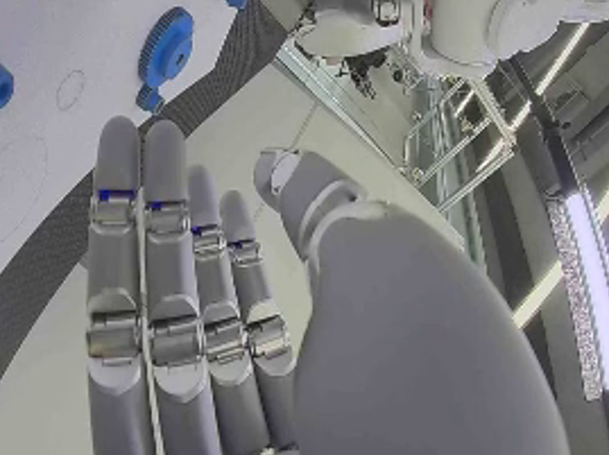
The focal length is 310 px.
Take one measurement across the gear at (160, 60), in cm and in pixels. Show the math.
Actual size ≈ 7.9 cm
Edges: (139, 105), (185, 11)
Apparent size = sqrt((185 - 139)^2 + (105 - 11)^2) = 105 px
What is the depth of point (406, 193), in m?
1.52
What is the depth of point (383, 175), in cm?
151.2
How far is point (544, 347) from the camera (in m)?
2.02
